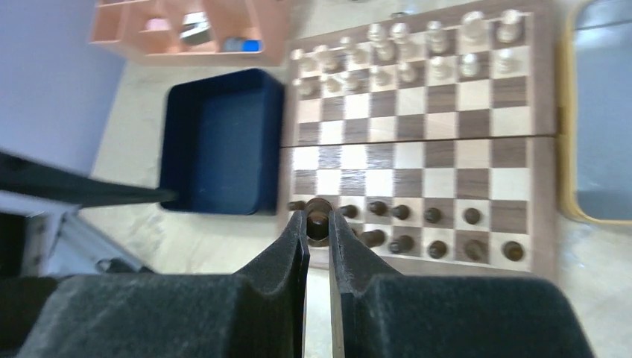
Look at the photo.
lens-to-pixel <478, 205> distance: 305 millimetres.
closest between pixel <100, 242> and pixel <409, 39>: Pixel <409, 39>.
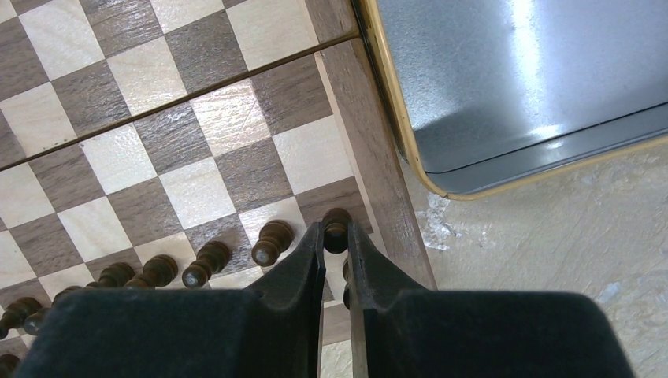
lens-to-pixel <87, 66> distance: 156 millimetres.
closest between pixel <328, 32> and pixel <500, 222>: Pixel <328, 32>.
